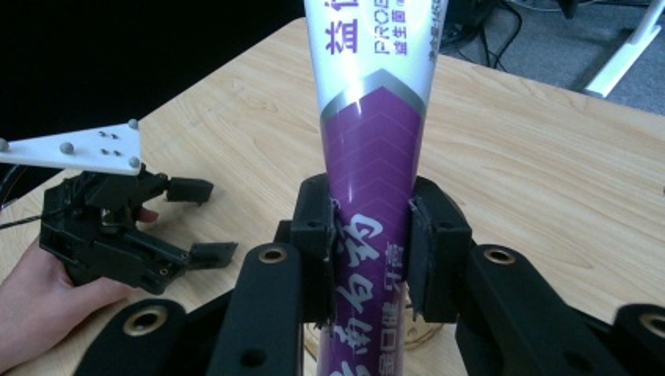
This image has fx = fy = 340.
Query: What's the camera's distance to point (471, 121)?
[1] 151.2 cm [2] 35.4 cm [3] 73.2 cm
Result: [2]
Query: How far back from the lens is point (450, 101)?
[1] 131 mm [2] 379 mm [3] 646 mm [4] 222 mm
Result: [2]
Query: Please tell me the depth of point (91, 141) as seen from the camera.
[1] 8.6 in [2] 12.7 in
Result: [1]
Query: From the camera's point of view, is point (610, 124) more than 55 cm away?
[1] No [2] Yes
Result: [1]
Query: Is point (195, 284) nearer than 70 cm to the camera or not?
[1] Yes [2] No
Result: [1]
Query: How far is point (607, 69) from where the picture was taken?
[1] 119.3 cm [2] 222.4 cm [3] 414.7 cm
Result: [1]
